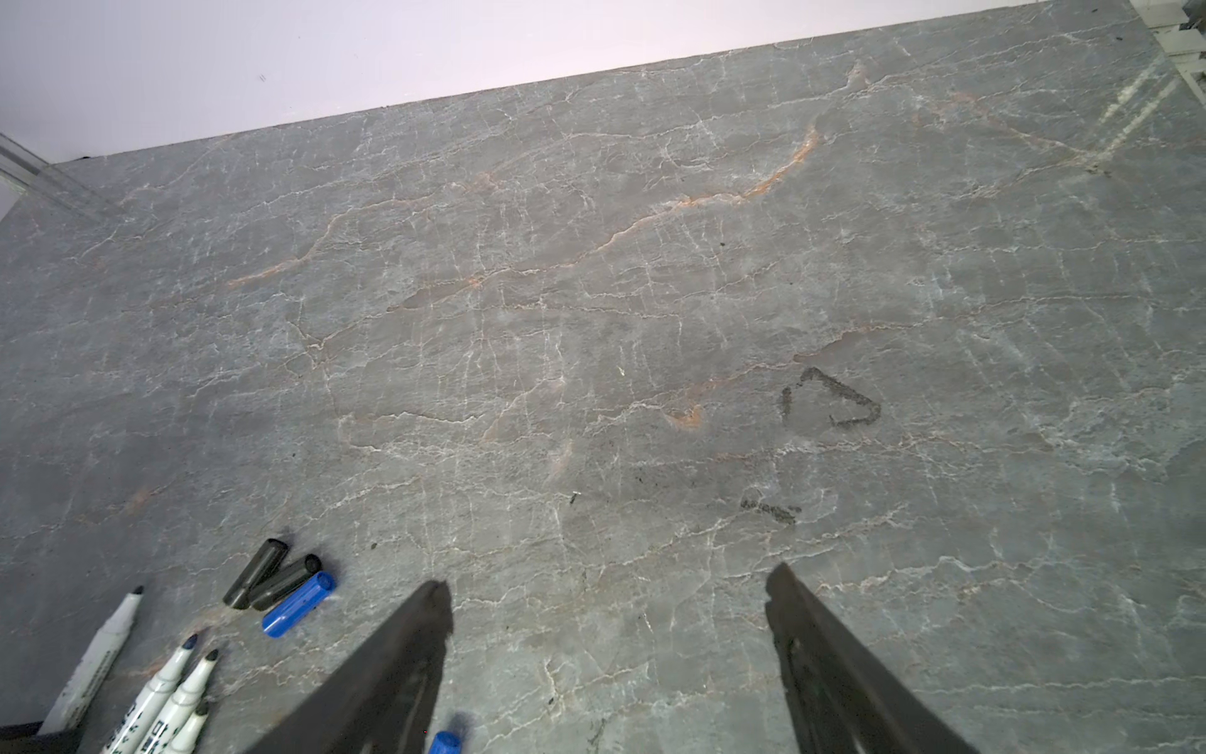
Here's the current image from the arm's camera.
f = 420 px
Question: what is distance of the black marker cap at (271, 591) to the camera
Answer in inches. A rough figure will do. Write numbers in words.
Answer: Nine inches

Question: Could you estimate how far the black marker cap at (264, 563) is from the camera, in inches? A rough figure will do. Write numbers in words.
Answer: Ten inches

